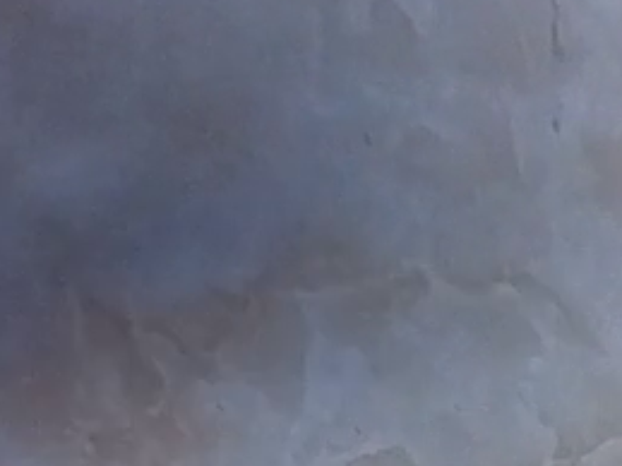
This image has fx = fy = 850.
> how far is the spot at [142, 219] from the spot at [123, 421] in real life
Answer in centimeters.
4 centimeters
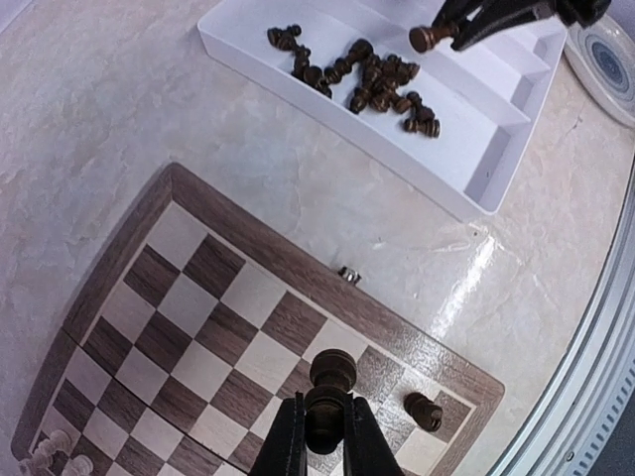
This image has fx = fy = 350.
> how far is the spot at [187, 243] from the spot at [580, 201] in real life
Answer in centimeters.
34 centimeters
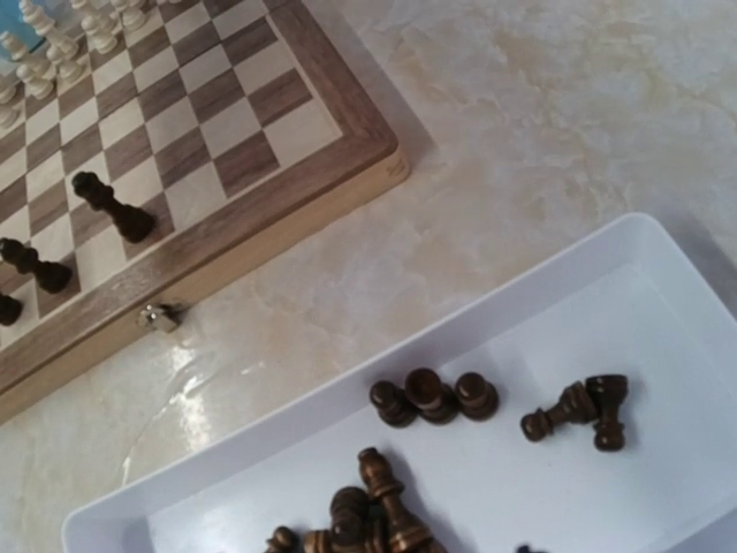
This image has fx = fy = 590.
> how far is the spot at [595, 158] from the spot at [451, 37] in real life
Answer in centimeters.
12 centimeters
